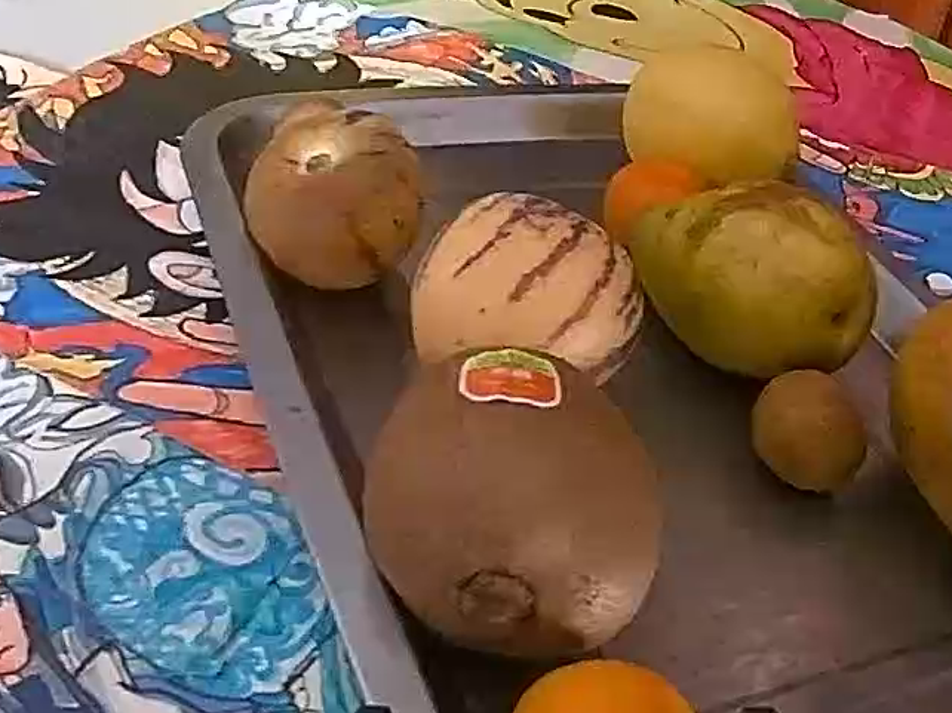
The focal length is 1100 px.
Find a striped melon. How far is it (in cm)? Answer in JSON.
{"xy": [527, 306], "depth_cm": 23.5}
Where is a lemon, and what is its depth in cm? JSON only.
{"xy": [709, 114], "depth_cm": 32.9}
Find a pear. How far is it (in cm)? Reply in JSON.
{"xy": [757, 273], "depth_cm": 26.2}
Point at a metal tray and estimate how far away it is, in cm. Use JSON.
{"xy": [853, 608], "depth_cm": 23.6}
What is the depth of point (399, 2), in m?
0.468
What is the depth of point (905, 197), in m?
0.383
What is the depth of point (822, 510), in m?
0.259
